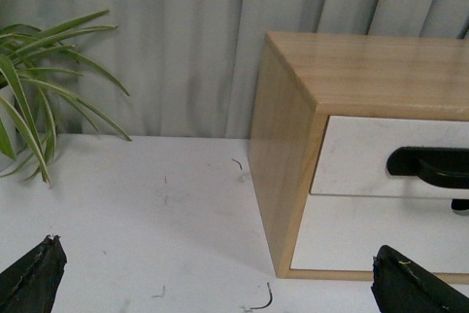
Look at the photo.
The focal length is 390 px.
### Would telling the robot to swing its gripper rightward in the camera frame send it toward it or away from it, with respect to the handle?
toward it

### To centre the handle by trimming the frame, which side should I trim, right or left?
left

